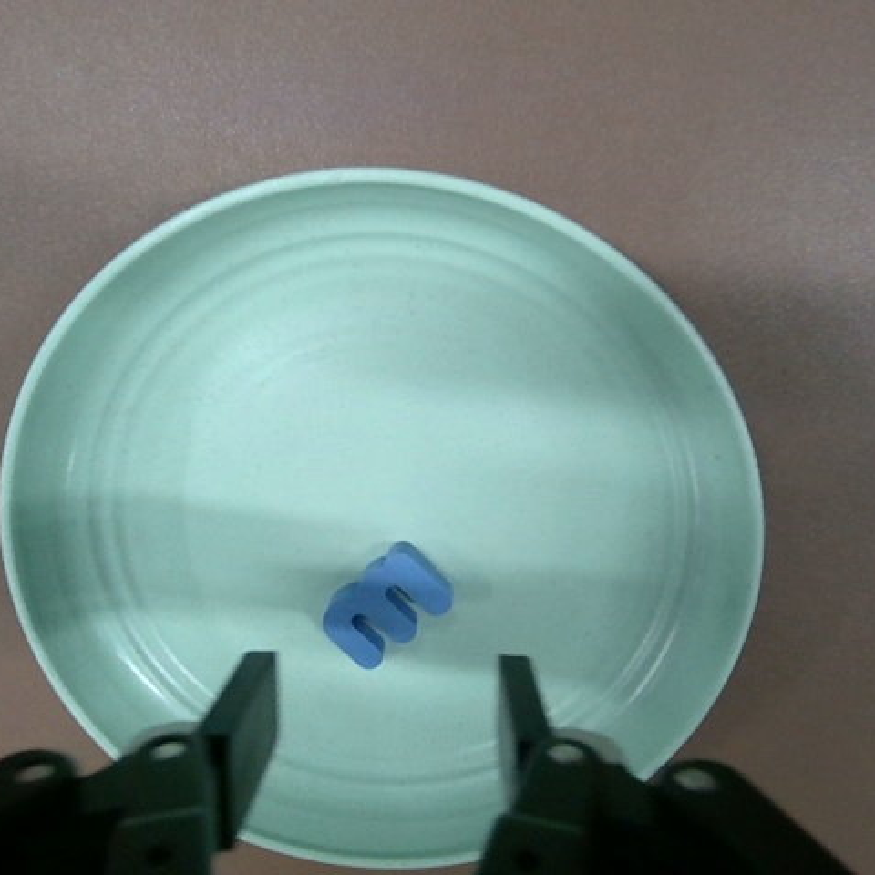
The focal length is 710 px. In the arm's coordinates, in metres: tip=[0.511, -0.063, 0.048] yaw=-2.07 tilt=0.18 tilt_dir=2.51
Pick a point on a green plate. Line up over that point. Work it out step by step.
Green plate: pixel (206, 365)
Where the gripper would land: (398, 618)
Error right in the picture ≈ -0.051 m
Error up in the picture ≈ 0.075 m
Picture right, in the arm's axes = (cos(yaw), sin(yaw)) = (cos(-2.07), sin(-2.07)) = (-0.479, -0.878)
Picture up, in the arm's axes = (-sin(yaw), cos(yaw)) = (0.878, -0.479)
Move = error right · picture right + error up · picture up = -0.051 · (-0.479, -0.878) + 0.075 · (0.878, -0.479) = (0.090, 0.009) m
Goal = tip + move = (0.511, -0.063) + (0.090, 0.009) = (0.601, -0.054) m
Distance to move = √(0.090² + 0.009²) = 0.090 m
Lined up already (within 0.02 m)? 0.090 ≥ 0.02, so no
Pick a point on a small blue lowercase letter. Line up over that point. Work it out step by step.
Small blue lowercase letter: pixel (387, 606)
Where the gripper would land: (398, 618)
Error right in the picture ≈ -0.003 m
Error up in the picture ≈ 0.004 m
Picture right, in the arm's axes = (cos(yaw), sin(yaw)) = (cos(-2.07), sin(-2.07)) = (-0.479, -0.878)
Picture up, in the arm's axes = (-sin(yaw), cos(yaw)) = (0.878, -0.479)
Move = error right · picture right + error up · picture up = -0.003 · (-0.479, -0.878) + 0.004 · (0.878, -0.479) = (0.005, 0.001) m
Goal = tip + move = (0.511, -0.063) + (0.005, 0.001) = (0.516, -0.062) m
Distance to move = √(0.005² + 0.001²) = 0.005 m
Lined up already (within 0.02 m)? 0.005 < 0.02, so yes
